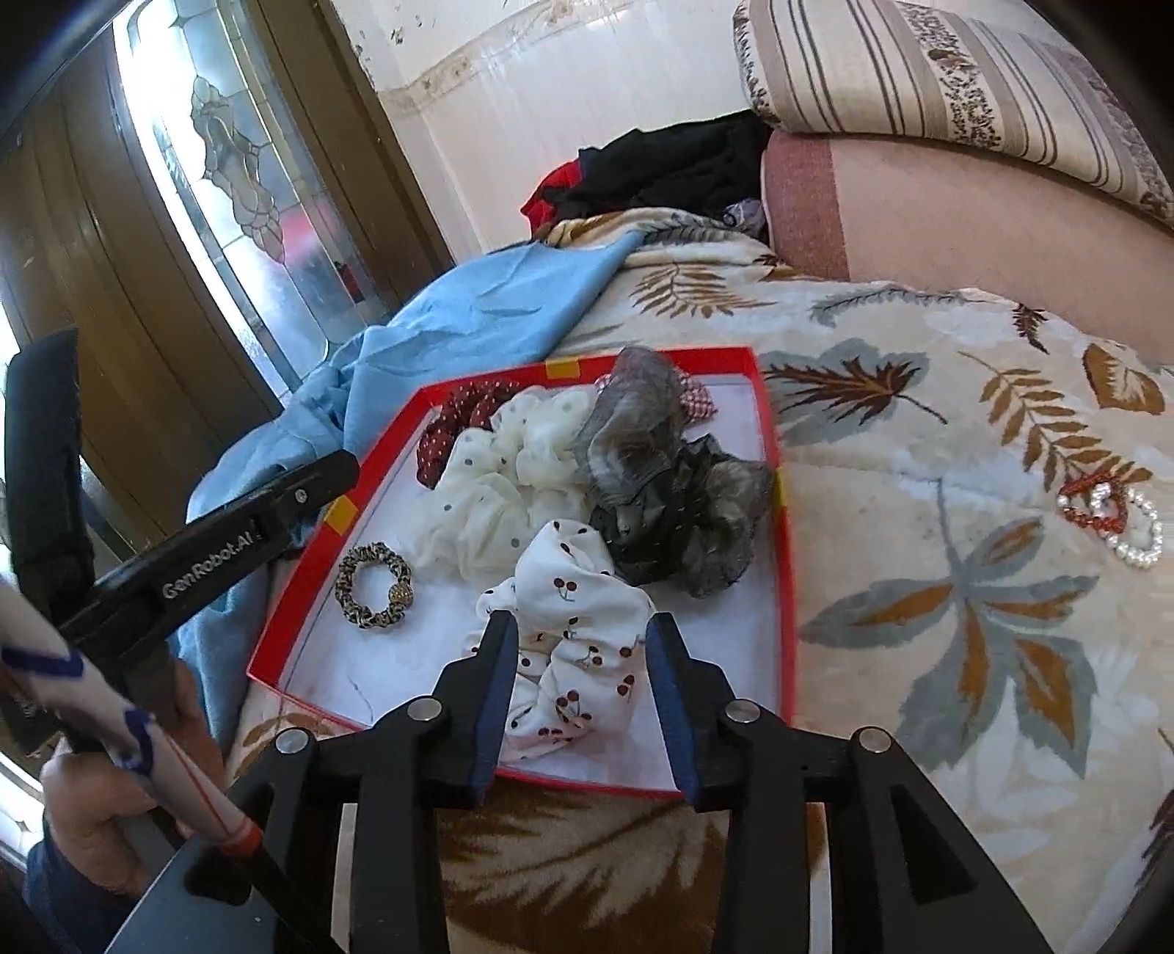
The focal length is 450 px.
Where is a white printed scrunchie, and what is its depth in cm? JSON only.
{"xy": [580, 621], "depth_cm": 13.5}
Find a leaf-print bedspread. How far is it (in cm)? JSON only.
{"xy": [960, 588], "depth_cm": 14.7}
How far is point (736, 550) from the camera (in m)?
0.165
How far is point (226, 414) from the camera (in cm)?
69.9
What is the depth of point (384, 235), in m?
0.887
